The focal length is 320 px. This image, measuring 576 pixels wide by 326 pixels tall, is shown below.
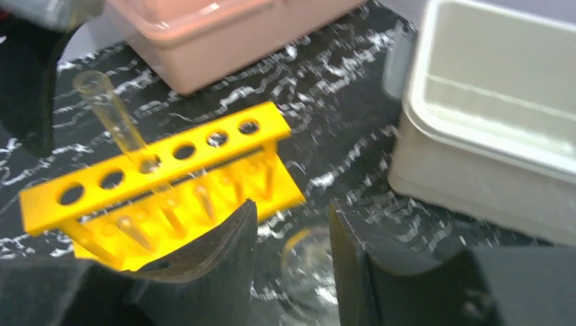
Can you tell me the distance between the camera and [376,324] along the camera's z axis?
0.209 ft

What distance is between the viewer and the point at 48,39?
8.44 inches

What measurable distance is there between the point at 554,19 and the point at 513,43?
11.8 cm

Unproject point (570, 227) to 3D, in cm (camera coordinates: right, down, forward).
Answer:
(28.2, 6.4, 30.9)

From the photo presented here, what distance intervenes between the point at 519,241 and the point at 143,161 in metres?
0.405

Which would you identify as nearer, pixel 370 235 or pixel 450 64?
pixel 370 235

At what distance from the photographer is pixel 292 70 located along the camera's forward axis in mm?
492

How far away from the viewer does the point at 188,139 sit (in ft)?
0.984

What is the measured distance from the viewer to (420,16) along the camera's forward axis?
563 mm

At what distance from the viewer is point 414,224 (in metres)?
0.361

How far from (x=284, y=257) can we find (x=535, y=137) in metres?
0.385

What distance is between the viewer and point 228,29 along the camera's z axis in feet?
1.315

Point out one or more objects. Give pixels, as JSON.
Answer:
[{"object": "small clear glass flask", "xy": [306, 272]}]

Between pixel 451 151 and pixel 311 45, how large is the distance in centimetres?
33.2

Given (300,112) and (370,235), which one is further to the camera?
(300,112)

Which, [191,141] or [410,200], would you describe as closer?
[191,141]

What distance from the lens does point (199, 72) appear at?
0.423 metres

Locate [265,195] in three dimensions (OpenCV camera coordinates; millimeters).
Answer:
(-25, 36, 359)
